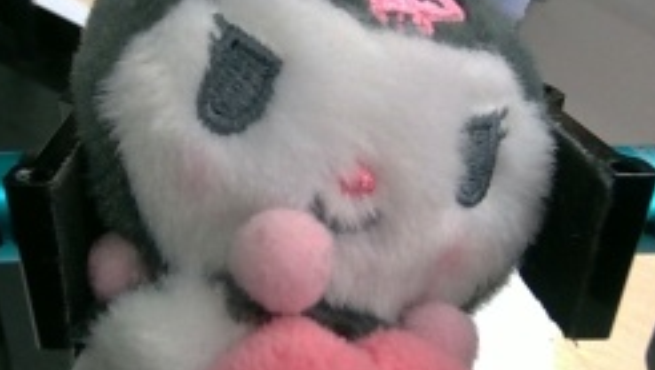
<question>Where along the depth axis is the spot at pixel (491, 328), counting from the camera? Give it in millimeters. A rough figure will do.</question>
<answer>295</answer>
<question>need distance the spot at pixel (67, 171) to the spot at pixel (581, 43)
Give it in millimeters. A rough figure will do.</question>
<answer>1619</answer>
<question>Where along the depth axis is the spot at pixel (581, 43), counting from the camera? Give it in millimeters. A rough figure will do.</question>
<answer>1509</answer>
